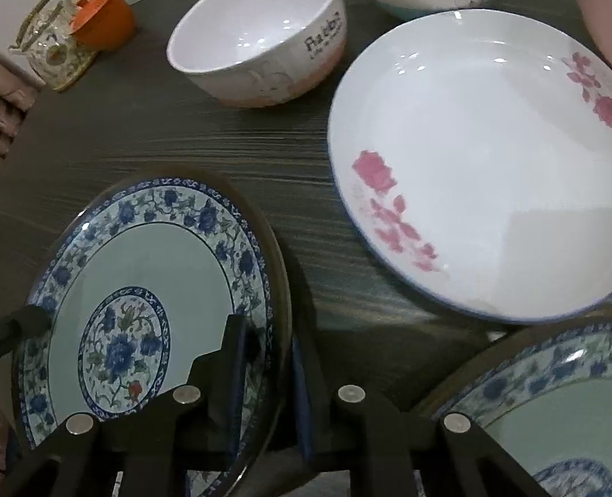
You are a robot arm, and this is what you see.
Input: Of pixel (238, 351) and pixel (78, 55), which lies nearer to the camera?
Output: Pixel (238, 351) is closest.
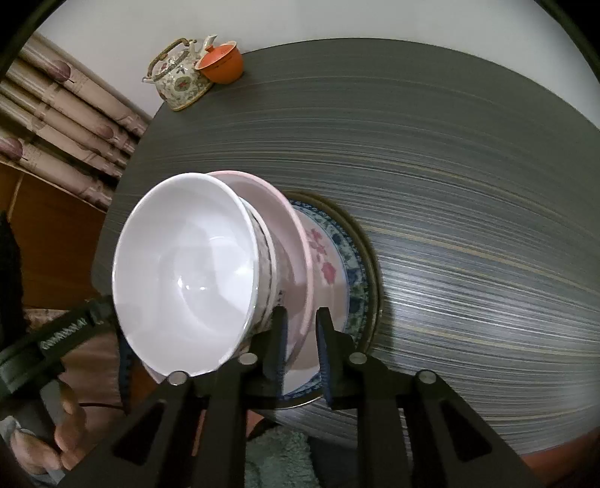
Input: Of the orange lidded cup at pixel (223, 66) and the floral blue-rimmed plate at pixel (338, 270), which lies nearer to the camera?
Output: The floral blue-rimmed plate is closest.
